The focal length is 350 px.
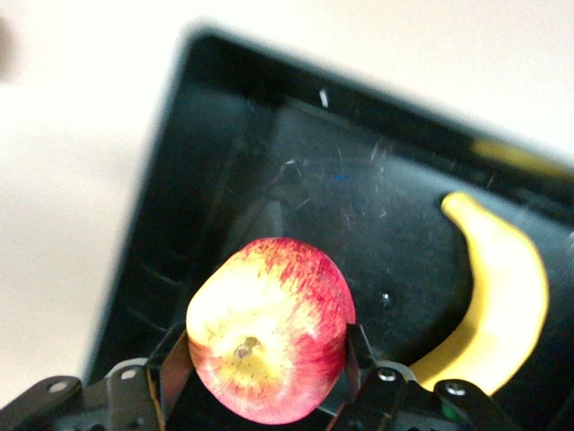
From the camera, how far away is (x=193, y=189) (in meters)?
0.233

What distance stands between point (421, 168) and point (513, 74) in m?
0.082

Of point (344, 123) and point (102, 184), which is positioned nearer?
point (344, 123)

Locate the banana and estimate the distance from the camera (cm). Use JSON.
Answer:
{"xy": [502, 297], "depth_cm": 21.7}

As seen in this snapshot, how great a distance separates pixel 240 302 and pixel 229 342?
17 mm

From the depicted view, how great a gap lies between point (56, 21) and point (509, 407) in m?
0.465

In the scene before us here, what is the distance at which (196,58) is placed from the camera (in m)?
0.174

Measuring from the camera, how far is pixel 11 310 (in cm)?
33.6

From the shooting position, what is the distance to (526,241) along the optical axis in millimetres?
220

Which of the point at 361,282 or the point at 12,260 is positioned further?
the point at 12,260

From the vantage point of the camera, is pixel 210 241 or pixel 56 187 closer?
pixel 210 241

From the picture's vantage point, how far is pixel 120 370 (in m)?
0.114

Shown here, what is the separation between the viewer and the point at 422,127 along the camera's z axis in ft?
0.606

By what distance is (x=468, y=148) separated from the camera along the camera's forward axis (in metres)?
0.189

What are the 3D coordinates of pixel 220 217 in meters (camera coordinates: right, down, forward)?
(-0.056, -0.001, 0.278)

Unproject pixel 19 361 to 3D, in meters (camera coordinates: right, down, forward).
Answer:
(-0.271, 0.142, 0.346)

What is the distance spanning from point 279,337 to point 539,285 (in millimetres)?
177

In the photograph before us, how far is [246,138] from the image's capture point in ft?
0.865

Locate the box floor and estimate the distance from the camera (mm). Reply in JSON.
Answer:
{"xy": [314, 171], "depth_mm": 258}
